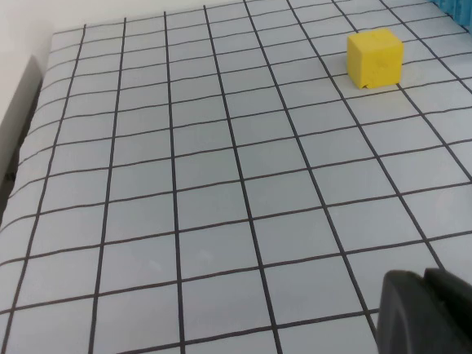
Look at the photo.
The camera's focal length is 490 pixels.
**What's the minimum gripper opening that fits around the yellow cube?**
Roughly 48 millimetres

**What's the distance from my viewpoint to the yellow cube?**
Roughly 427 millimetres

